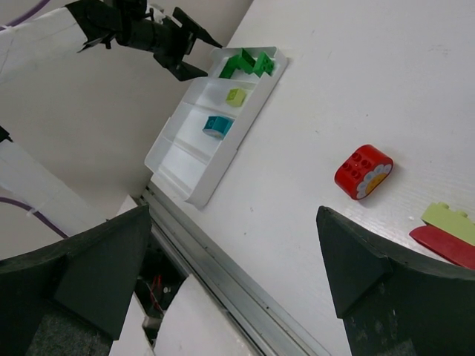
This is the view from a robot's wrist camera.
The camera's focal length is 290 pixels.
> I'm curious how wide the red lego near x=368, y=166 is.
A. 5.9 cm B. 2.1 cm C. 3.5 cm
A. 5.9 cm
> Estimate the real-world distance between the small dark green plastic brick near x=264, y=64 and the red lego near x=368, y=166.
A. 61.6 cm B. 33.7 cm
B. 33.7 cm
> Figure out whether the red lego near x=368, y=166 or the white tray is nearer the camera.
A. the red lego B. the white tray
A. the red lego
